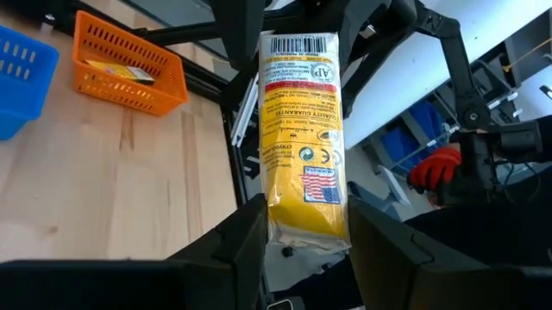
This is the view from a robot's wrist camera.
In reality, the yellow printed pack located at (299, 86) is three centimetres wide.
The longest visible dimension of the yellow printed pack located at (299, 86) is nine centimetres.
